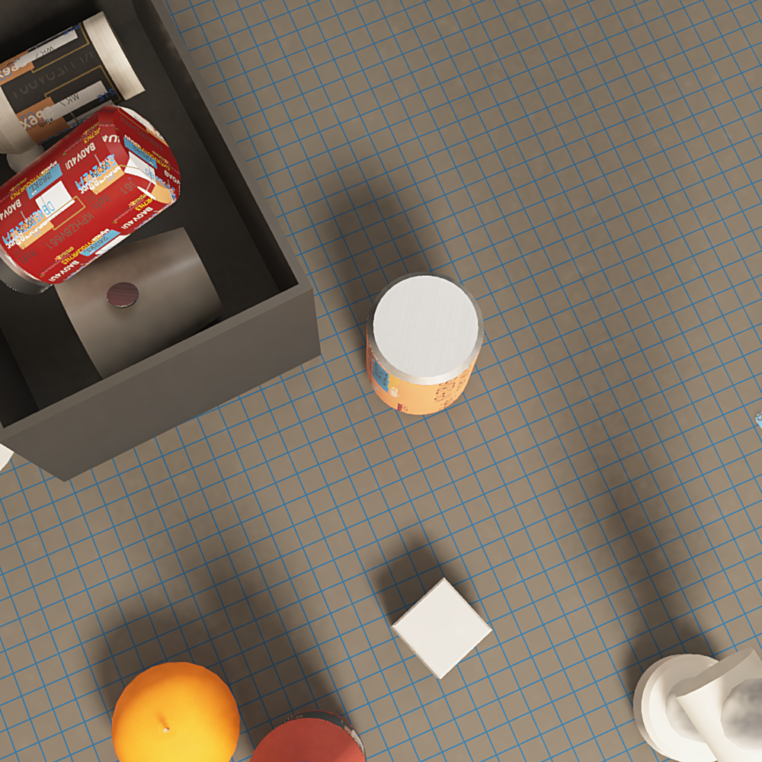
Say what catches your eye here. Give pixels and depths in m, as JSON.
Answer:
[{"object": "block", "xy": [441, 629], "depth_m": 0.845}, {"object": "coin", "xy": [123, 295], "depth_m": 0.838}]

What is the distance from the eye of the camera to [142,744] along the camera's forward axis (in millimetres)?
802

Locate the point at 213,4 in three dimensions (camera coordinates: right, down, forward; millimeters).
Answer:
(-126, -284, 984)

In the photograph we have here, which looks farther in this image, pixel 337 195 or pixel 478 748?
pixel 337 195

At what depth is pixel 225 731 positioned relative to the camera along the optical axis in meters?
0.816

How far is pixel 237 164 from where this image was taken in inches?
30.63

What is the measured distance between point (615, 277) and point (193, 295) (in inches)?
12.03

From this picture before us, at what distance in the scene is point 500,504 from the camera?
0.909 meters

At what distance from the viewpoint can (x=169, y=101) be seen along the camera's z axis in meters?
0.964

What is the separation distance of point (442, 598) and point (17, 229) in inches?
13.93

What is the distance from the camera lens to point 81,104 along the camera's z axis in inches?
34.94

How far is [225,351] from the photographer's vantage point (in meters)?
0.798

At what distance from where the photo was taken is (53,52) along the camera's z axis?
0.877 metres

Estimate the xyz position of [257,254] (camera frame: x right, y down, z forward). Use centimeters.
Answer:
(-8.9, -9.1, 94.1)

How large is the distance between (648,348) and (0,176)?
0.486 m

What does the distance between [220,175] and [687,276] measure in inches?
13.62

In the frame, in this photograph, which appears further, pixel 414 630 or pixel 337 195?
pixel 337 195

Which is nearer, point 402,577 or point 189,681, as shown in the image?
point 189,681
